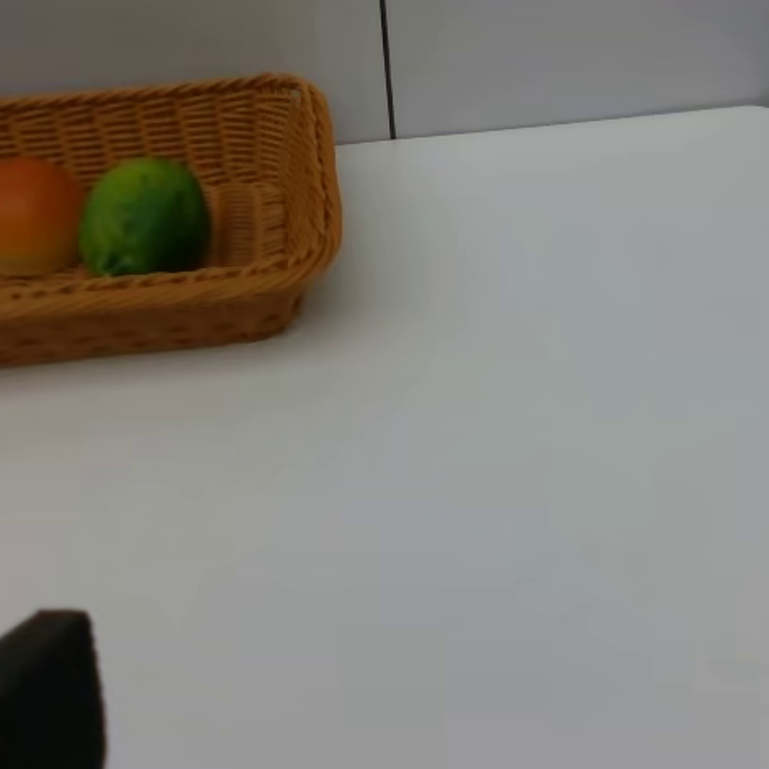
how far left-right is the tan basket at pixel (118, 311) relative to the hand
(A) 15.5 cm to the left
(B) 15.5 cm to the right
(A)

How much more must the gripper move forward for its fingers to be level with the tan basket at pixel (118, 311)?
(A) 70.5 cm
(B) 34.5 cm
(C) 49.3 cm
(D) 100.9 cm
(B)

